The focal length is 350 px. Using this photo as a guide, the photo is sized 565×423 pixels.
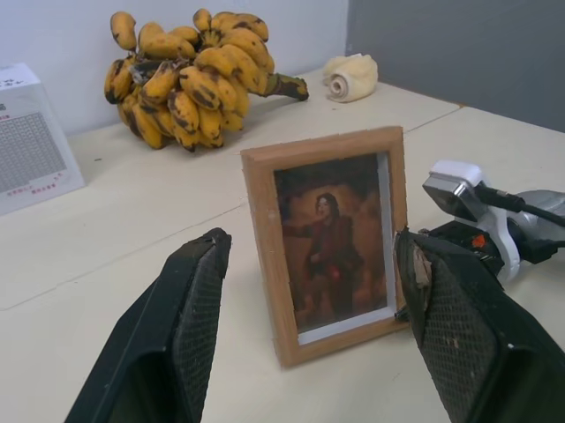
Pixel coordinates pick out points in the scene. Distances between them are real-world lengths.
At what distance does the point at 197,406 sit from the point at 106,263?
352 mm

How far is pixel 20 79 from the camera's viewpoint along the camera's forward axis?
1.367ft

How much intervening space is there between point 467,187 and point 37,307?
0.395 m

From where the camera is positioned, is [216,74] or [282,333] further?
[216,74]

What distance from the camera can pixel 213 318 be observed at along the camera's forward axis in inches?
3.33

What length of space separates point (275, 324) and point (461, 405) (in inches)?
7.56

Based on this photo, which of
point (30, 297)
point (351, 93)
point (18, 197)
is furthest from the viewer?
point (351, 93)

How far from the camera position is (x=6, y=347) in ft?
0.972

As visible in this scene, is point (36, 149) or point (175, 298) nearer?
point (175, 298)

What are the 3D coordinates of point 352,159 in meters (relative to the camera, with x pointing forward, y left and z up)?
(0.237, -0.047, 0.037)

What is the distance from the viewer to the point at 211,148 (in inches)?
22.99

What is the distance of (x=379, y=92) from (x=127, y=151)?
0.538 m

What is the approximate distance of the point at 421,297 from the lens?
84 mm

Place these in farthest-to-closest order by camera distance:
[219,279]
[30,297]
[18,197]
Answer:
[18,197], [30,297], [219,279]

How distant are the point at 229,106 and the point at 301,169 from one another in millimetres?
337

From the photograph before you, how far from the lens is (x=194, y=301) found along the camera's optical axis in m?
0.070

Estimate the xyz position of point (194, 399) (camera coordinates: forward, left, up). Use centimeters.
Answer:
(6.9, 1.8, -3.7)

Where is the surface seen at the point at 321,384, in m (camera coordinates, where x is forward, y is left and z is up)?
(0.258, -0.028, -0.129)

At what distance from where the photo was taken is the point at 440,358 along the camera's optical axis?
0.076m

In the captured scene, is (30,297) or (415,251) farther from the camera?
(30,297)

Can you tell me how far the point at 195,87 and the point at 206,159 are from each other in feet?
0.368

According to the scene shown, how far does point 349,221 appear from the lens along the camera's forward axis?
0.251 m

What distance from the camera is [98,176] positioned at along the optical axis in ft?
1.741
